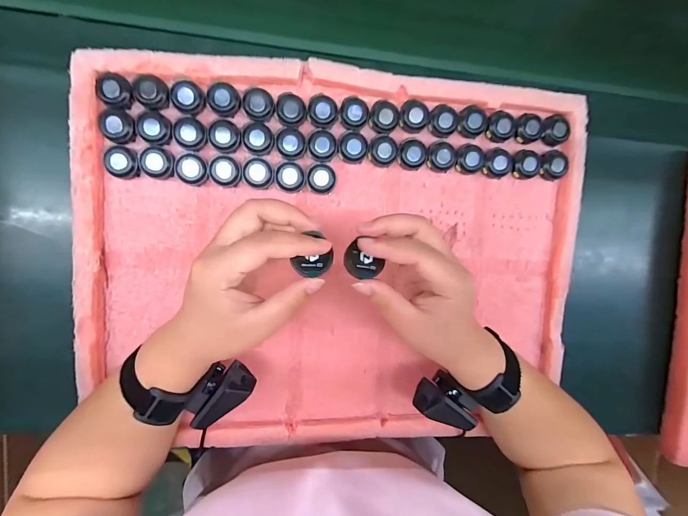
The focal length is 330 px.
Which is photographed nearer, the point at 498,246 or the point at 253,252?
the point at 253,252

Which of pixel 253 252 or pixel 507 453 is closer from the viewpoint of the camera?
pixel 253 252

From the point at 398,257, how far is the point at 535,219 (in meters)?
0.232

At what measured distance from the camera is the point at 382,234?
0.244 meters

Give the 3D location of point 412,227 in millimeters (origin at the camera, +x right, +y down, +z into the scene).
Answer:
(50, -22, 240)

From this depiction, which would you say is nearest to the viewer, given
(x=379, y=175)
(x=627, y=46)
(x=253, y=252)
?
(x=253, y=252)

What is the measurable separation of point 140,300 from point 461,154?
1.147ft

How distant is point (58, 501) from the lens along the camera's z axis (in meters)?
0.262

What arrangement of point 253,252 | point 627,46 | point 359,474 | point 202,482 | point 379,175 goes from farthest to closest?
point 627,46 > point 202,482 > point 379,175 > point 359,474 > point 253,252

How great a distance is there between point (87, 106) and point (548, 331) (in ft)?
1.688

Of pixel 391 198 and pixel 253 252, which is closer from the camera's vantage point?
pixel 253 252

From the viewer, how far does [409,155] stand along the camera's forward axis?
33.0 centimetres

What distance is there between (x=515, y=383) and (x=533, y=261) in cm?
14.9

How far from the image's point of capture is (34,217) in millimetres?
315

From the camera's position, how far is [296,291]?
0.221 metres

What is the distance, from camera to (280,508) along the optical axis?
9.91 inches

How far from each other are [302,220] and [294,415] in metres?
0.232

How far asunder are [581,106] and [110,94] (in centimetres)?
46.1

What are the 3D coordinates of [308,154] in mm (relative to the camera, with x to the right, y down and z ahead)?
(-34, -102, 323)

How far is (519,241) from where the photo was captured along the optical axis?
1.203 ft

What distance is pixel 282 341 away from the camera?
13.52 inches

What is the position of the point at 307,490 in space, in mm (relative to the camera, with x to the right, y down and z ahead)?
(-29, 188, 268)

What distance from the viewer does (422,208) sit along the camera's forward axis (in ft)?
1.144
